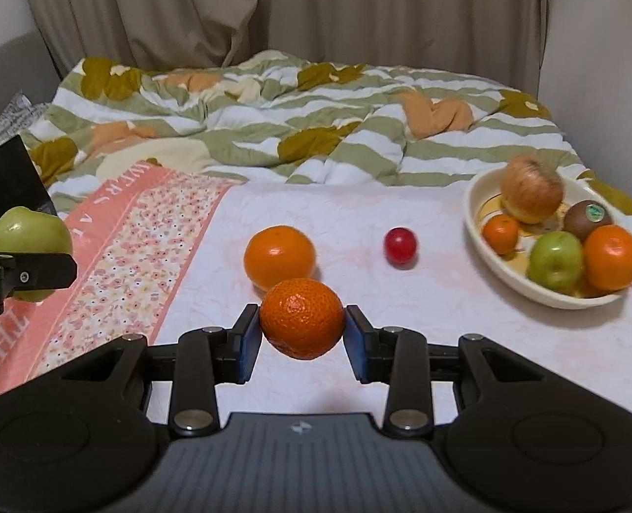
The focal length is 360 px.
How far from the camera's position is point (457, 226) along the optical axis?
1.162ft

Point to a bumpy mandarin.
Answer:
[302,325]

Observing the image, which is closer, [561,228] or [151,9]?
[561,228]

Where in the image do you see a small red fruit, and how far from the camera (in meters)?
(401, 246), 0.313 meters

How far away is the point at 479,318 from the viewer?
0.280 m

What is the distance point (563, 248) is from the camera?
254mm

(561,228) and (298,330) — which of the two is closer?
(298,330)

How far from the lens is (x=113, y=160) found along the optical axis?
0.764 meters

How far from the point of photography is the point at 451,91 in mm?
1018

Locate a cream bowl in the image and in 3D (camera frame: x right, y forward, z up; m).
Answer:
(477,239), at (0.138, 0.294, 0.013)

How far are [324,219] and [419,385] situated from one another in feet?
0.998

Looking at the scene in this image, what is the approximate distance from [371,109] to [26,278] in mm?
914

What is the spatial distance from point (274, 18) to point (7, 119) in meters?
1.108

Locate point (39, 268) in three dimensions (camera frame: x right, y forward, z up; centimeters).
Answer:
(-12.4, 13.2, -0.8)

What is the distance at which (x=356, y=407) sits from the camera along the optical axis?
0.236 meters

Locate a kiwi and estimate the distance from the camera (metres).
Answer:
(585,219), 0.292 metres

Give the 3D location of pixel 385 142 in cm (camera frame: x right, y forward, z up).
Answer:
(15.2, 75.9, 24.5)

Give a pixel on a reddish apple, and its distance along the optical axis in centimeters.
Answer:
(533, 189), 30.3 centimeters

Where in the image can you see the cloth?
[447, 321]

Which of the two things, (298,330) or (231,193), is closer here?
(298,330)

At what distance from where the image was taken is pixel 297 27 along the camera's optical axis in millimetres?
1230

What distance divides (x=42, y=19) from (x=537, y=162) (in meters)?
1.857

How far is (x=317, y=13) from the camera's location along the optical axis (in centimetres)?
120.7
